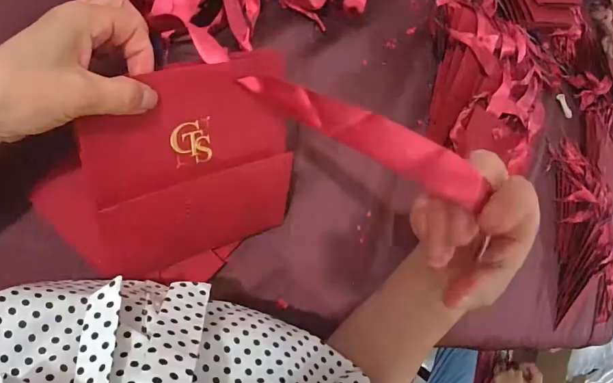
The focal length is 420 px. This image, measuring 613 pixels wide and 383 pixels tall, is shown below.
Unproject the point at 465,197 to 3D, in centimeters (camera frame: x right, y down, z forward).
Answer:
(6.9, 0.1, 17.0)

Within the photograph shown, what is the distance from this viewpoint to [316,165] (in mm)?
367

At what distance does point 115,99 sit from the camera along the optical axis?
0.186 metres

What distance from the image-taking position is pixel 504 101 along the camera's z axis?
1.417ft

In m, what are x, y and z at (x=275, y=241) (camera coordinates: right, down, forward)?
(-0.025, 0.040, 0.335)

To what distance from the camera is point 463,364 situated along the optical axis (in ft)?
2.884

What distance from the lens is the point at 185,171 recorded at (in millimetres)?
258

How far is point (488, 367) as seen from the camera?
871 mm

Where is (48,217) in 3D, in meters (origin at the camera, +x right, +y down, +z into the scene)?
(-0.165, 0.014, 0.233)

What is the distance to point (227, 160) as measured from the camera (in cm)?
27.3

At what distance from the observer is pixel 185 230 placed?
0.274 meters

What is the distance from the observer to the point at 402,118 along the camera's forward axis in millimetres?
419
